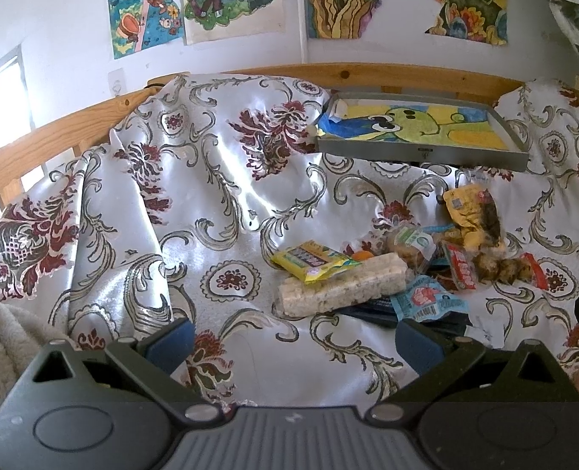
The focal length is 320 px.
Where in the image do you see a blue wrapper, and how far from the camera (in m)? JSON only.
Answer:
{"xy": [428, 297], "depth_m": 0.269}

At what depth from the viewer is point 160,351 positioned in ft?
0.332

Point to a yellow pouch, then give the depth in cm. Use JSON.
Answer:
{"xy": [473, 215], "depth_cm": 37.2}

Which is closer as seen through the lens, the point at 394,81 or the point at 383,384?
the point at 383,384

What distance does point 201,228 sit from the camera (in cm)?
38.9

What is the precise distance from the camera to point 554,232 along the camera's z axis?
1.129 ft

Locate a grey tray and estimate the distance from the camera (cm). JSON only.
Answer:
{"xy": [420, 153], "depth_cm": 44.5}

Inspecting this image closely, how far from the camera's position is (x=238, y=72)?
679mm

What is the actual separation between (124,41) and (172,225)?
2.390ft

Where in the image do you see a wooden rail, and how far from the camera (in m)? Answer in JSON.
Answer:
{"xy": [37, 136], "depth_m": 0.355}

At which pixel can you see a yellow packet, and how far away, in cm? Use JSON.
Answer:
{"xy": [314, 262], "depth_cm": 30.5}

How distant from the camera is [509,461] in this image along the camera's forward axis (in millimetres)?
35

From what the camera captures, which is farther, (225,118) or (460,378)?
(225,118)

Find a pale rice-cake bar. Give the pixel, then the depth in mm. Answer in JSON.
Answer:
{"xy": [342, 285], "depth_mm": 290}

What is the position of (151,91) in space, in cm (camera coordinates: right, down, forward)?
(-32.0, -33.4, 62.8)

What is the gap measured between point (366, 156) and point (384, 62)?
15.00 inches

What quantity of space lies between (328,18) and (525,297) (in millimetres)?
715

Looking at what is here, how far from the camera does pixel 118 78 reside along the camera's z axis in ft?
2.506

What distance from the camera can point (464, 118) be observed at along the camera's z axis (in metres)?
0.573

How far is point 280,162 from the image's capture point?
47.4cm

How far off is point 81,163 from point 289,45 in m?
0.574

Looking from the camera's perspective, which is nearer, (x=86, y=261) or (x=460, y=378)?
(x=460, y=378)

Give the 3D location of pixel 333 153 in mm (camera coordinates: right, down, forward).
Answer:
(70, -130, 486)
